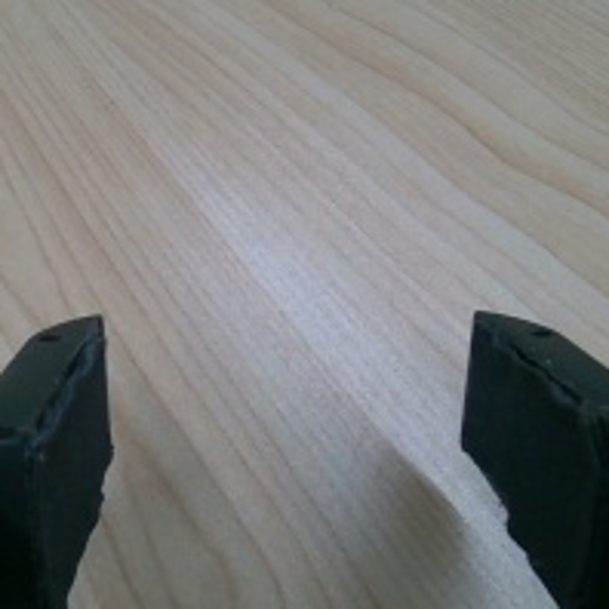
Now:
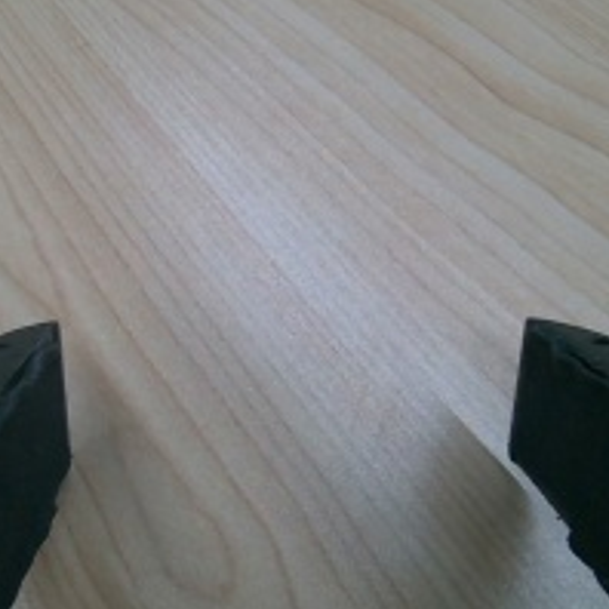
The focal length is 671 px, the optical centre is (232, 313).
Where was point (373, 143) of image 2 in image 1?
[378, 199]
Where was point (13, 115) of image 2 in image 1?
[43, 169]
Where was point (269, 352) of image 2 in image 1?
[274, 396]
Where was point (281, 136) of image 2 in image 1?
[291, 192]
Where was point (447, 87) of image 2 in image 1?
[450, 147]
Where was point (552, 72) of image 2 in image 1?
[550, 133]
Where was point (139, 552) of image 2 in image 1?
[148, 583]
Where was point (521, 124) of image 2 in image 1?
[520, 183]
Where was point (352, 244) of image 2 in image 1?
[356, 295]
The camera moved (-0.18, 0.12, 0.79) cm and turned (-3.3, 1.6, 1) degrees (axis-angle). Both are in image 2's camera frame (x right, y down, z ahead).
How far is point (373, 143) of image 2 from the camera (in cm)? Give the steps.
Match in image 1: (378, 199)
Lens distortion: small
With the camera's turn undone = (378, 199) rotated by (3.3, -1.6, -1) degrees = (358, 157)
Shift in x = 358 - 373 = -15 px
Pixels from centre = 358 - 232 = 126 px
Depth = (focal length · move right - pixels from centre · move ahead) / shift = (671 · (-0.18) - 126 · 0.79) / (-15) = (-120.78 - 99.54) / (-15) = -220.32 / (-15) = 14.7 cm
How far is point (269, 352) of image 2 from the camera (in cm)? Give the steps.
Match in image 1: (274, 396)
Lens distortion: small
With the camera's turn undone = (274, 396) rotated by (3.3, -1.6, -1) degrees = (256, 356)
Shift in x = 256 - 269 = -13 px
Pixels from centre = 256 - 232 = 24 px
Depth = (focal length · move right - pixels from centre · move ahead) / shift = (671 · (-0.18) - 24 · 0.79) / (-13) = (-120.78 - 18.96) / (-13) = -139.74 / (-13) = 10.7 cm
